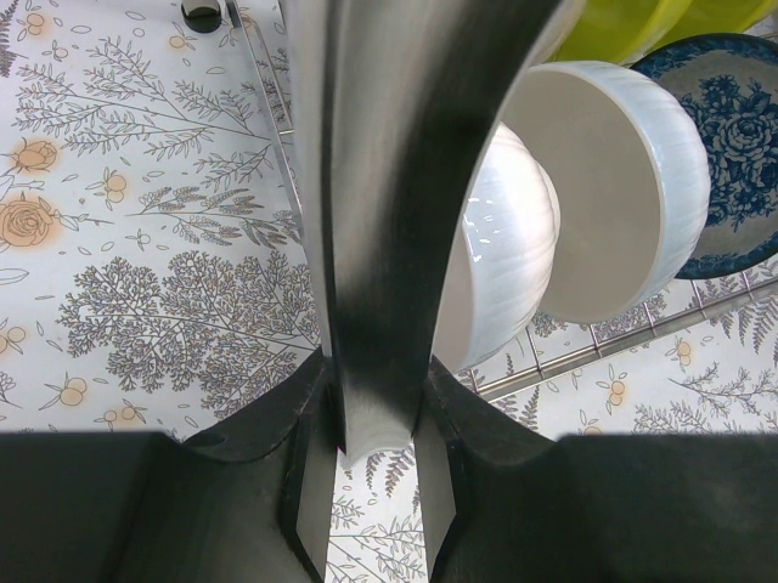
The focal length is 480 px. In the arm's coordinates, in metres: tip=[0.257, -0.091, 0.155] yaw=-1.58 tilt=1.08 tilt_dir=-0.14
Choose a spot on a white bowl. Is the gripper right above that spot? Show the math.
White bowl: at (614, 140)
Going straight down, the gripper lands at: (375, 353)
Gap right in the picture ≈ 0.087 m
Gap up in the picture ≈ 0.080 m
Picture right, in the arm's axes = (cos(yaw), sin(yaw)) = (cos(-1.58), sin(-1.58)) = (-0.009, -1.000)
Picture up, in the arm's axes = (-sin(yaw), cos(yaw)) = (1.000, -0.009)
Move = gap right × picture right + gap up × picture up = 0.087 × (-0.009, -1.000) + 0.080 × (1.000, -0.009) = (0.079, -0.088) m
Target = tip + move = (0.257, -0.091) + (0.079, -0.088) = (0.336, -0.179) m
Length of the move = √(0.079² + (-0.088)²) = 0.118 m
Lined up (within 0.02 m)? 0.118 ≥ 0.02, so no
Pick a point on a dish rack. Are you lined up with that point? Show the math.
Dish rack: at (706, 306)
Going straight down, the gripper lands at: (375, 353)
Gap right in the picture ≈ 0.274 m
Gap up in the picture ≈ 0.048 m
Picture right, in the arm's axes = (cos(yaw), sin(yaw)) = (cos(-1.58), sin(-1.58)) = (-0.009, -1.000)
Picture up, in the arm's axes = (-sin(yaw), cos(yaw)) = (1.000, -0.009)
Move = gap right × picture right + gap up × picture up = 0.274 × (-0.009, -1.000) + 0.048 × (1.000, -0.009) = (0.046, -0.274) m
Target = tip + move = (0.257, -0.091) + (0.046, -0.274) = (0.303, -0.365) m
Length of the move = √(0.046² + (-0.274)²) = 0.278 m
Lined up (within 0.02 m)? 0.278 ≥ 0.02, so no
